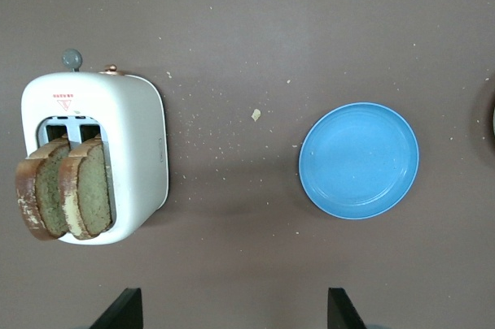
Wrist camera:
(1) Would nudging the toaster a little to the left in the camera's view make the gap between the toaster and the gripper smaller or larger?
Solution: Larger.
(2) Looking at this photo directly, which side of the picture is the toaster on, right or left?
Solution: Left.
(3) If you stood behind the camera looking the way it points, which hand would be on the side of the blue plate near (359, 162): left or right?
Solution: Right.
